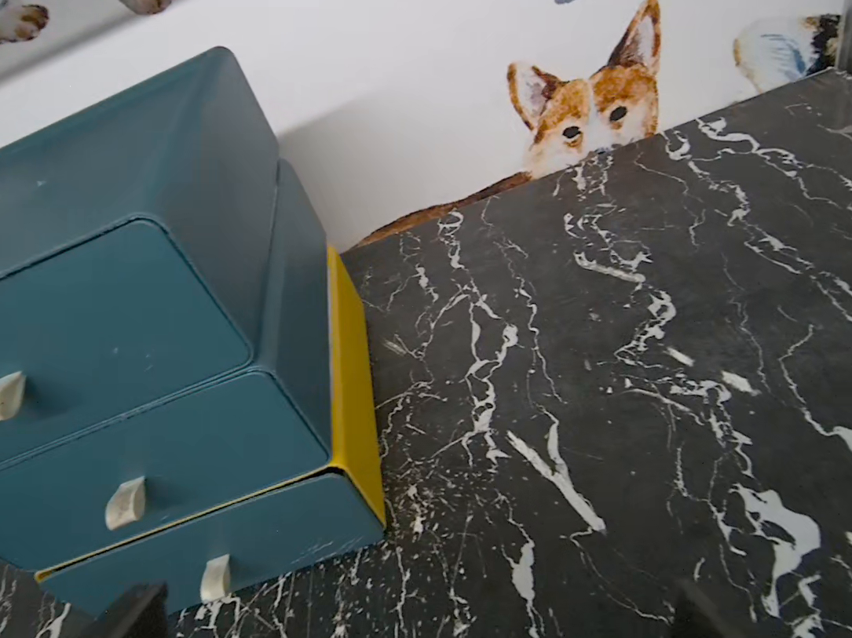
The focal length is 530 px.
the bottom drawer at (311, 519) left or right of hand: Left
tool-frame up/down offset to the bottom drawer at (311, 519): 14.1 centimeters down
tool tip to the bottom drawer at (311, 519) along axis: 15.1 centimeters
